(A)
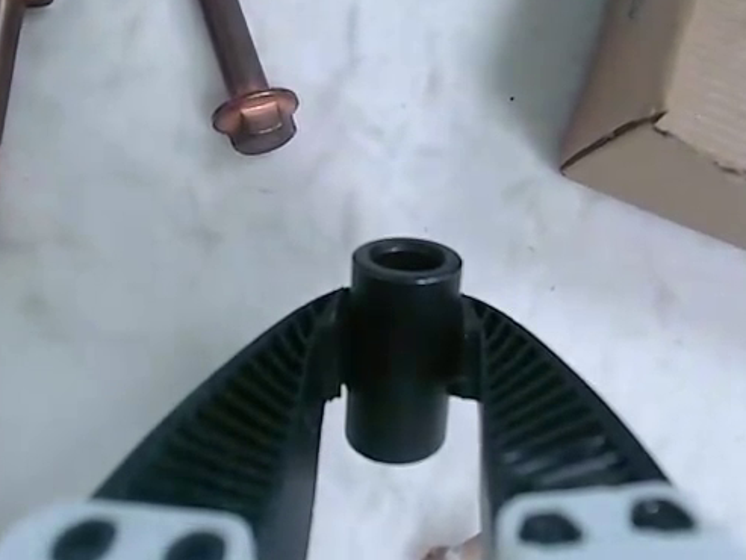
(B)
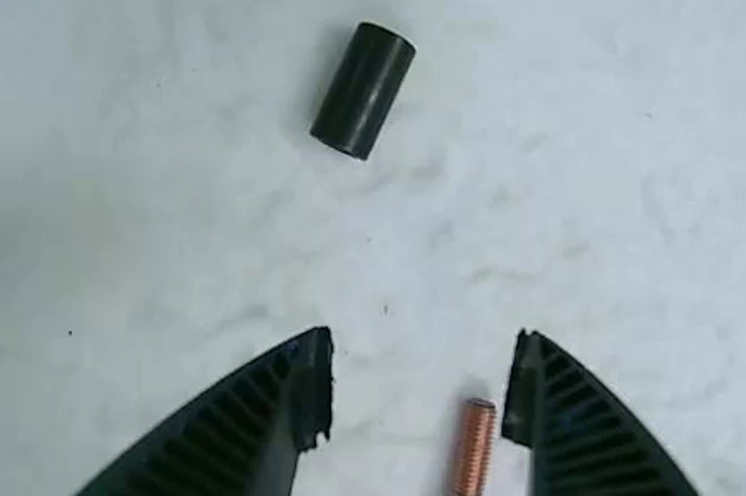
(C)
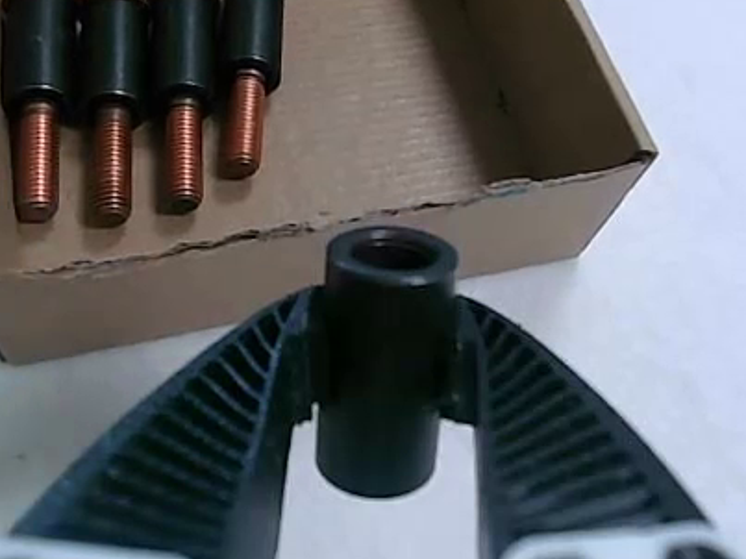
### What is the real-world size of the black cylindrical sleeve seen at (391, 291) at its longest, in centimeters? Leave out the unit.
4.2

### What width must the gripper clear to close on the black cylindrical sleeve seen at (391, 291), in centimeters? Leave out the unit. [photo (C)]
1.9

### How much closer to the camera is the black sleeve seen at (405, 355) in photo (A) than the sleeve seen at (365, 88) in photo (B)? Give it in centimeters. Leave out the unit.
8.1

